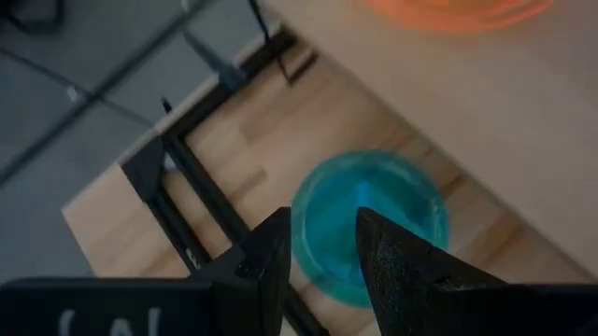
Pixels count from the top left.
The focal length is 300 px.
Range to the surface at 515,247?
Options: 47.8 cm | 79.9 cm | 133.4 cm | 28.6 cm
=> 28.6 cm
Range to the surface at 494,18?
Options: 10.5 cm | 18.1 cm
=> 18.1 cm
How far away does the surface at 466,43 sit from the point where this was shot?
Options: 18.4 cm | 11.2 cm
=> 18.4 cm
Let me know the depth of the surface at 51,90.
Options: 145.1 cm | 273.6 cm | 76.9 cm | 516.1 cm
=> 145.1 cm
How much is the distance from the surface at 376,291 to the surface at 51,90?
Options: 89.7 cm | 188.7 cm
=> 188.7 cm
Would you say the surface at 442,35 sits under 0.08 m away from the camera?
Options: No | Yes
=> No
